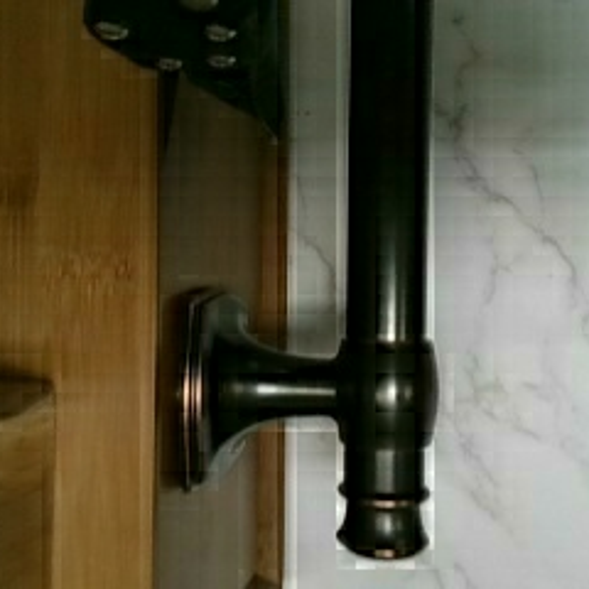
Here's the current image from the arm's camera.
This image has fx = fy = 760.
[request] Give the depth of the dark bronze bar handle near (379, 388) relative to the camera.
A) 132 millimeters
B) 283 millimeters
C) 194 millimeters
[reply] C
